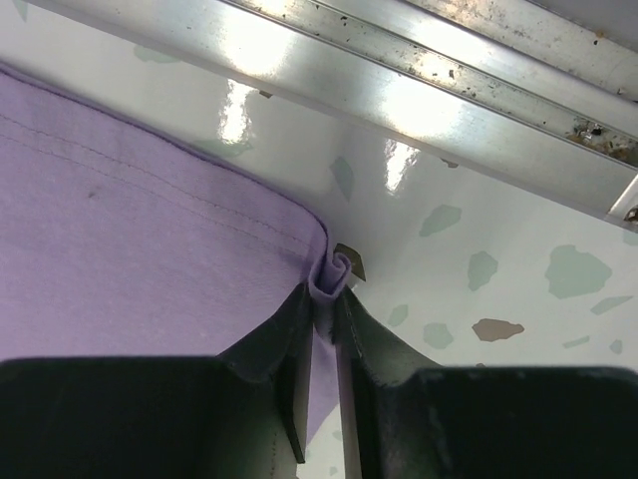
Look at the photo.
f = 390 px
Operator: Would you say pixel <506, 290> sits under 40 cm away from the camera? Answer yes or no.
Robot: Yes.
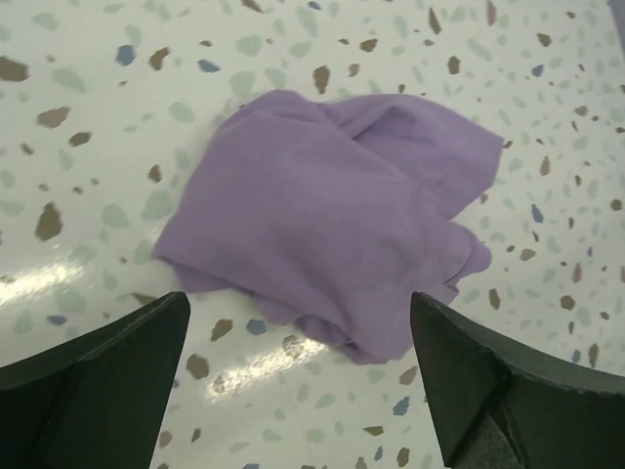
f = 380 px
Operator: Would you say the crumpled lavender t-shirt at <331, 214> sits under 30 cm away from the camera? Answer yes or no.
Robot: Yes.
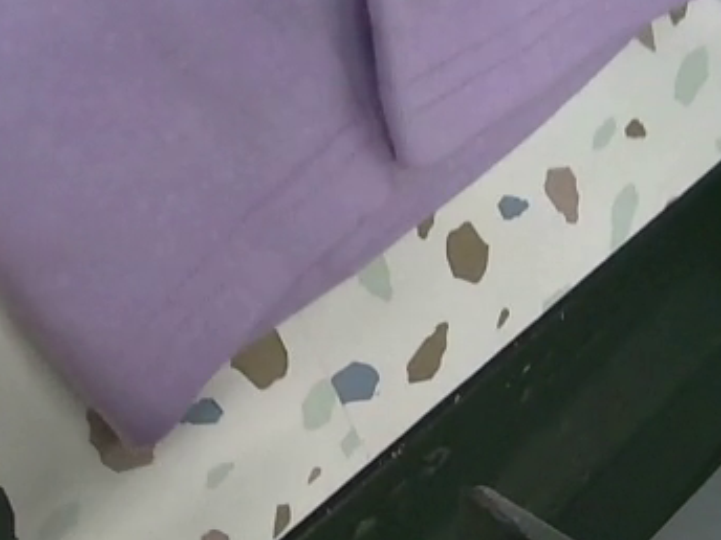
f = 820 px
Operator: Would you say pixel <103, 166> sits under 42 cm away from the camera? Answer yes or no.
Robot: Yes.
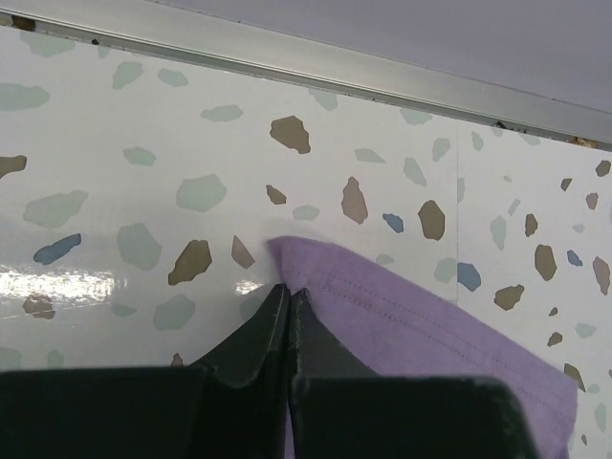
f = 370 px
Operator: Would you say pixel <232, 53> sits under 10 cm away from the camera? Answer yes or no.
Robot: No.
